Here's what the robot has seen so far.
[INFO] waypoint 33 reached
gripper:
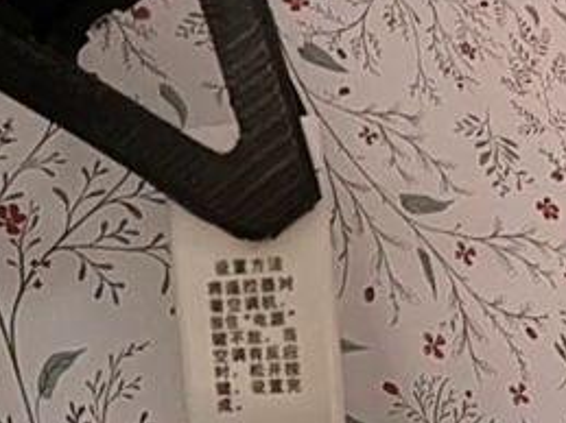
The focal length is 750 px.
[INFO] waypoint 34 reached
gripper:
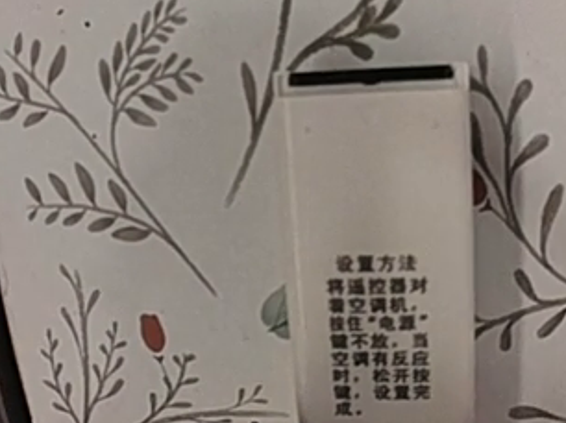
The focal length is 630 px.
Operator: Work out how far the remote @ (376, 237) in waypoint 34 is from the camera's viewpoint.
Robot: 9.1 centimeters
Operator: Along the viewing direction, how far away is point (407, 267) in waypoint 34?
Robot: 9.0 centimeters
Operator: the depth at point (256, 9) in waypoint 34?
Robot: 11.4 centimeters
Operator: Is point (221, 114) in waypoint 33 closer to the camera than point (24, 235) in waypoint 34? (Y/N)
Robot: N
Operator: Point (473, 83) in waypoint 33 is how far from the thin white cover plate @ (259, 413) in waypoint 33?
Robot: 39.7 centimeters
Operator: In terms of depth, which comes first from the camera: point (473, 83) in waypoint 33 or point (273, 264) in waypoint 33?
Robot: point (273, 264) in waypoint 33
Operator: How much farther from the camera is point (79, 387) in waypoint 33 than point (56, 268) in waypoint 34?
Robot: 16.6 centimeters
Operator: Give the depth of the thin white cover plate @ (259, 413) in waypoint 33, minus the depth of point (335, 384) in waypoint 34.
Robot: 3.0 centimeters
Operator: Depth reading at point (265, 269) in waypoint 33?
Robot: 12.6 centimeters
